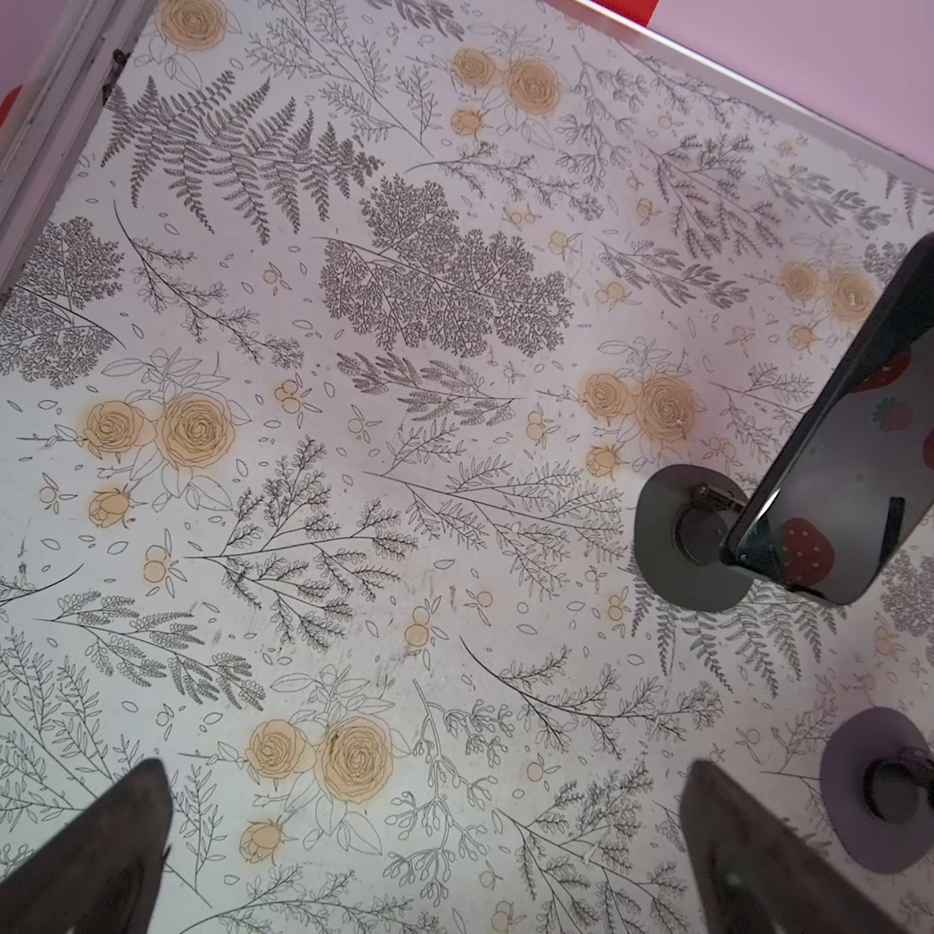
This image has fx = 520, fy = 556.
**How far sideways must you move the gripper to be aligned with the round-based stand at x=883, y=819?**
right: 0.260 m

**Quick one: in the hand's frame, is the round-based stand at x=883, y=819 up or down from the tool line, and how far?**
down: 0.208 m

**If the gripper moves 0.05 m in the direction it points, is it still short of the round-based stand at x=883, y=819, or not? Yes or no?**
yes

